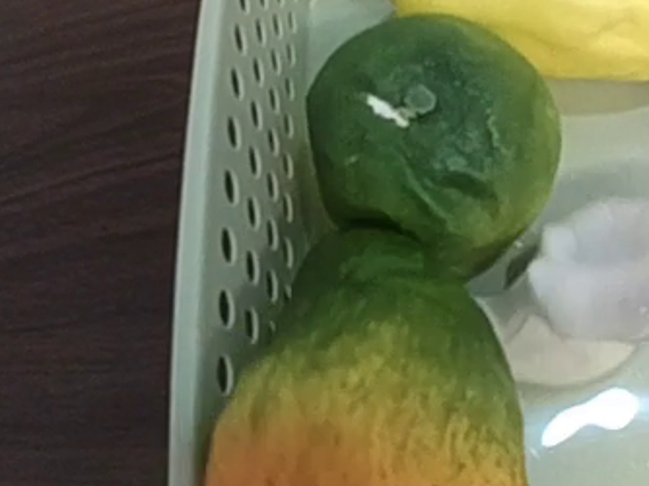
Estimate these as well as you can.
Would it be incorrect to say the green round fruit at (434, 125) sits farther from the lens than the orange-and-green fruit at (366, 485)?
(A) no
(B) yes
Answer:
(A)
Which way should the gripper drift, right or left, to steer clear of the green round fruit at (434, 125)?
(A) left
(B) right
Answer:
(A)
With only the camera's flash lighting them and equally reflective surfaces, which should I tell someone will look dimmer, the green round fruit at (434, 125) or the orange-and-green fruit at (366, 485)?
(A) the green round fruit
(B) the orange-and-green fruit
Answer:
(A)
